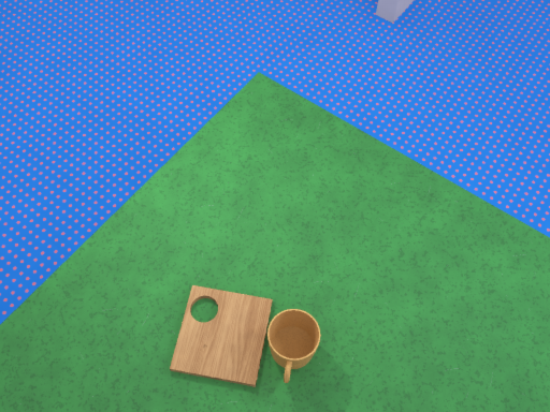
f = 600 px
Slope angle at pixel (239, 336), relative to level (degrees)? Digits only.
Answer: 0
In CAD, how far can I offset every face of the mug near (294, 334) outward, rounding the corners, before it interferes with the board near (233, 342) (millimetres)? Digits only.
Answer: 11
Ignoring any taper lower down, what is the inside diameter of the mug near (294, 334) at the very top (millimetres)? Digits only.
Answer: 87
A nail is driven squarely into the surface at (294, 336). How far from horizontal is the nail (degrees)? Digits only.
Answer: 90
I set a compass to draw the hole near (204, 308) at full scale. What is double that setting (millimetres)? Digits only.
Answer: 53
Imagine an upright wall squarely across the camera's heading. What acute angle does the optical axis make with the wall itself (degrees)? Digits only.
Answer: 31
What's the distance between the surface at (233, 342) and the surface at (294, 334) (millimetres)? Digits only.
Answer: 115
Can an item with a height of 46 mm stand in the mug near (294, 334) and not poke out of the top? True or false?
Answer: True
